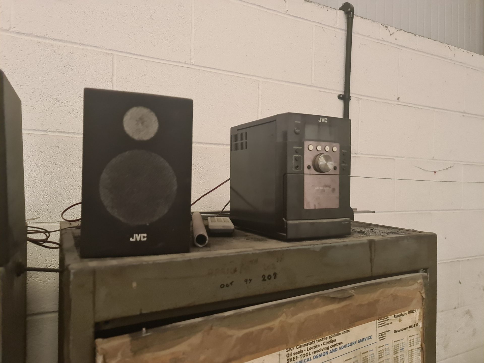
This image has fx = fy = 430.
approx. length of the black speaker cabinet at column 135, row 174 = 21.3 centimeters
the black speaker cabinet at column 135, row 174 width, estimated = 14.2 centimeters
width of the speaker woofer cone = 10.3 centimeters
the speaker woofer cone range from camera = 57.1 centimeters
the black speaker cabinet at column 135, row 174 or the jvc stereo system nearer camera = The black speaker cabinet
